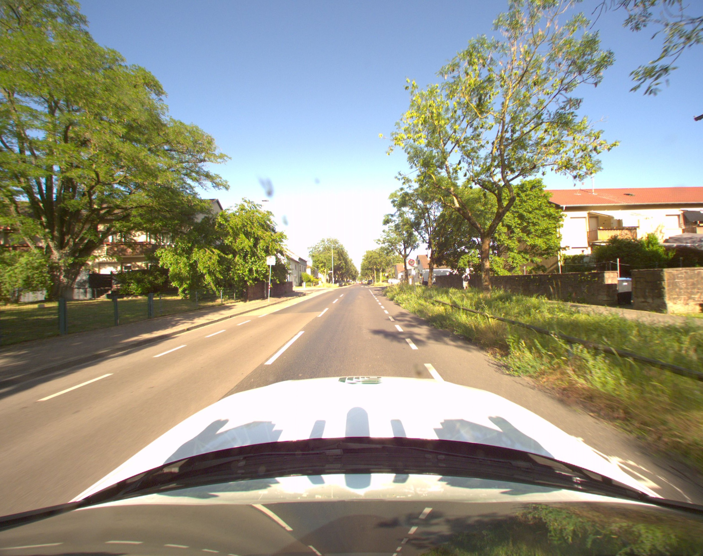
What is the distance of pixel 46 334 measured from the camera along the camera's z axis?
7599 millimetres

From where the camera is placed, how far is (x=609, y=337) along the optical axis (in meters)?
4.56

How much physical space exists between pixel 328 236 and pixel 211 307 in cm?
5017

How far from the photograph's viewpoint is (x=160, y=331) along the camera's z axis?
28.7 feet

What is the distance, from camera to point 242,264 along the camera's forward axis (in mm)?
18371

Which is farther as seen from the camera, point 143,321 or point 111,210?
point 111,210

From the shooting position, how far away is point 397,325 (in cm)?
861

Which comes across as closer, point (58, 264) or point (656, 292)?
point (656, 292)

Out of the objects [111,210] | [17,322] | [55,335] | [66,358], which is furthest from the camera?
[111,210]

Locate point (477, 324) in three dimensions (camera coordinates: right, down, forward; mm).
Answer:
(2853, 1117, 6197)

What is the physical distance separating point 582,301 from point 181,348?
15032mm

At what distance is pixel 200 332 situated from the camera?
8.92 m

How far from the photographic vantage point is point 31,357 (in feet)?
19.2

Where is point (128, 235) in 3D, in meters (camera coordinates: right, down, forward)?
(-16.11, -2.85, 18.62)

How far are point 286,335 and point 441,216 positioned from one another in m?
16.4

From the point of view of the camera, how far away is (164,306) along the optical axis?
1375cm

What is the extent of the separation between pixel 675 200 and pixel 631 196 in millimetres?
3162

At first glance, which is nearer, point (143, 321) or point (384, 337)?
point (384, 337)

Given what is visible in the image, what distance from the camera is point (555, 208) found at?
22398mm

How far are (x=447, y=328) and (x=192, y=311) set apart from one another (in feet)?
41.1

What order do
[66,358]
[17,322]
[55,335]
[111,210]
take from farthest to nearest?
[111,210] → [17,322] → [55,335] → [66,358]

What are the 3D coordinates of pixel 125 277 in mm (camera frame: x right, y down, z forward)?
(-15734, 92, 17922)

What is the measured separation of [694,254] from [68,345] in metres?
34.3
